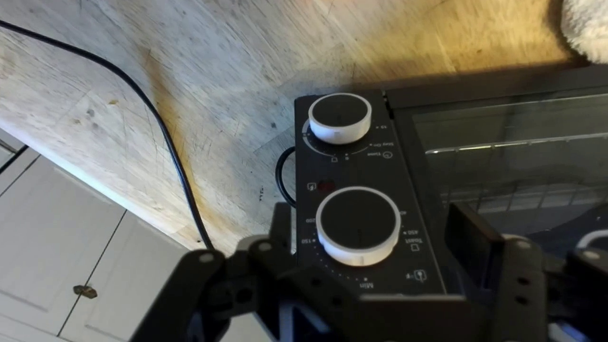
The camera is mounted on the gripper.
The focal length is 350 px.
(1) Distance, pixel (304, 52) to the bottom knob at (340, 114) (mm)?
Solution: Roughly 85 millimetres.
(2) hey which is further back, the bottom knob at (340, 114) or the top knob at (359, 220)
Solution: The more distant is the bottom knob.
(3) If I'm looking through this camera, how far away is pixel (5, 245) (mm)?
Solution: 1060 millimetres from the camera.
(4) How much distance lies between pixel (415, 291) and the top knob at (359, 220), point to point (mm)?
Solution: About 40 millimetres, straight-line.
